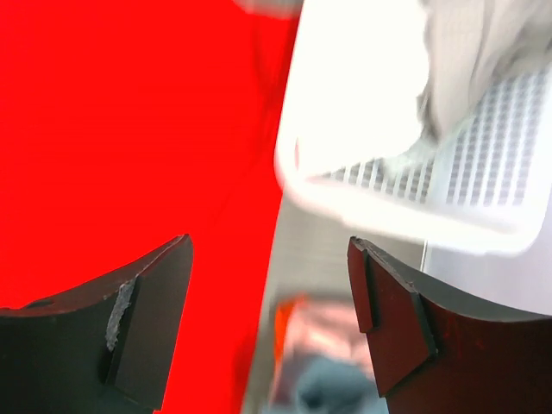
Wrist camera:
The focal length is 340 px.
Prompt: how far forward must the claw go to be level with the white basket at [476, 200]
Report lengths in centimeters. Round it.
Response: Close to 15cm.

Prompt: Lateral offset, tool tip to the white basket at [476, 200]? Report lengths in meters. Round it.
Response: 0.22m to the right.

